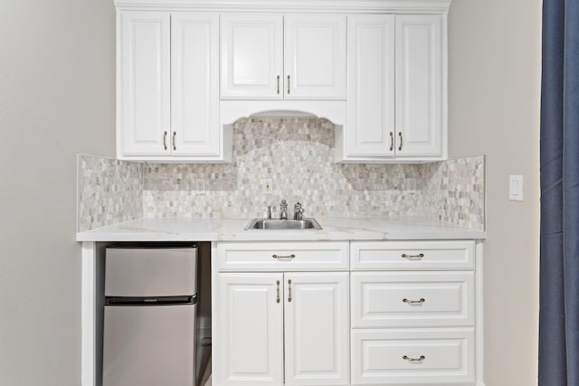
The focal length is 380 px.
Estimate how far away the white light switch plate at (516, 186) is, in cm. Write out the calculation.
Edge pixels: (516, 174), (516, 200)
Real size ≈ 11.8 cm
Size in the image = 200 - 174 = 26 px
Depth = focal length · real size / size in the image = 380 · 11.8 / 26 = 172.5 cm
